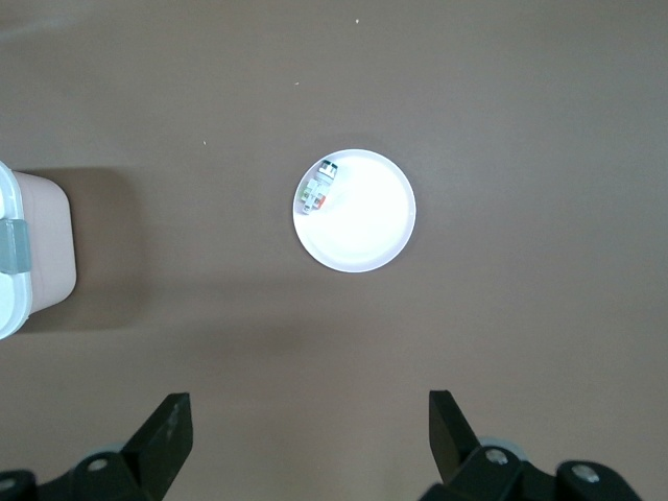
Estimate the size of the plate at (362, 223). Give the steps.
Actual size ~ 18.5 cm
Opposite edges: (354, 149), (354, 271)
Size in the image = 271 - 149 = 122 px
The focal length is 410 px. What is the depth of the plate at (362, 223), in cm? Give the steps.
Distance = focal length * actual size / size in the image = 410 * 18.5 / 122 = 62.2 cm
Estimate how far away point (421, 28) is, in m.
0.600
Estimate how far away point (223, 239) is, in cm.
63.2
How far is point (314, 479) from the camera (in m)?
0.663
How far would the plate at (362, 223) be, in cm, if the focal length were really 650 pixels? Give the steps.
Distance = focal length * actual size / size in the image = 650 * 18.5 / 122 = 98.6 cm
